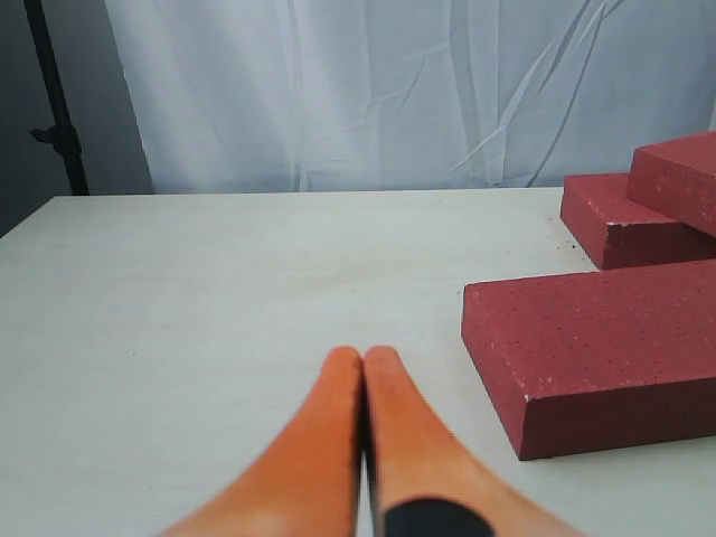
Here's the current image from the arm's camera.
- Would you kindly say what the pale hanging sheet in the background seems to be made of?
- It seems to be made of fabric or thin plastic sheeting.
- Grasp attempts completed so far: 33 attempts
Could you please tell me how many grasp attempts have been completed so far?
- So far, 33 grasp attempts have been completed.
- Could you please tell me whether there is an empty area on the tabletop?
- Yes, much of the tabletop is empty.
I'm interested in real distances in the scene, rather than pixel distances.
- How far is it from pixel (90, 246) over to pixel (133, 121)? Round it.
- 22 cm
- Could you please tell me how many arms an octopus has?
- An octopus has eight arms.
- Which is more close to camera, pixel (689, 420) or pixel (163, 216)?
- pixel (689, 420)
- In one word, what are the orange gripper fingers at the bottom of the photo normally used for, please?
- Grasping
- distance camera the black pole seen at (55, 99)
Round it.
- 70 cm
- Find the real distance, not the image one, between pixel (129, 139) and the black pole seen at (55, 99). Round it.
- 10 cm
